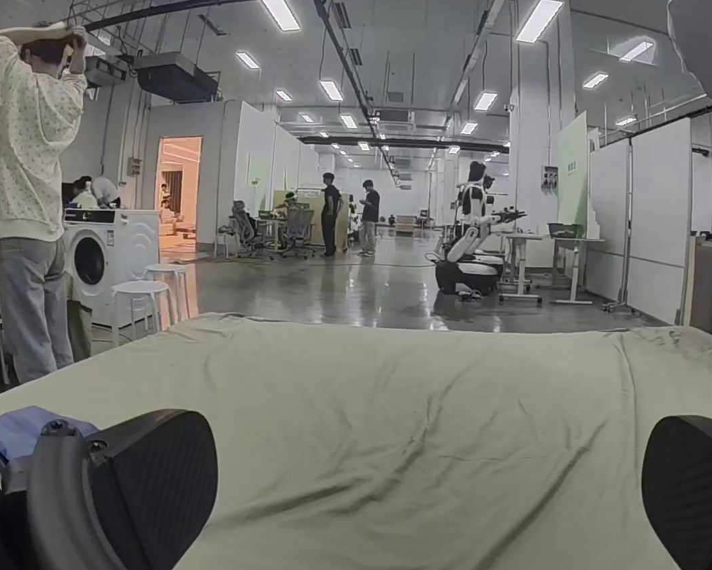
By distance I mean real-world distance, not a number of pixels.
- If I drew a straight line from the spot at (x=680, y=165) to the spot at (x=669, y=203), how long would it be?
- Straight-line distance, the spot at (x=680, y=165) to the spot at (x=669, y=203): 0.36 meters.
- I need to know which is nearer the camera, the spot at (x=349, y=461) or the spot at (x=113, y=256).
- Between the spot at (x=349, y=461) and the spot at (x=113, y=256), the one more in the foreground is the spot at (x=349, y=461).
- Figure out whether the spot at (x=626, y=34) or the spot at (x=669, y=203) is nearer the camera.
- Of the spot at (x=669, y=203) and the spot at (x=626, y=34), the shallower in depth is the spot at (x=669, y=203).
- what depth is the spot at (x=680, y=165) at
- From where the picture was taken, the spot at (x=680, y=165) is about 2.15 meters away.
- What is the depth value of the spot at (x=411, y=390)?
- The range from the camera to the spot at (x=411, y=390) is 0.85 meters.
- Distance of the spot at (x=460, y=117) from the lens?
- The spot at (x=460, y=117) has a depth from the camera of 8.10 meters.
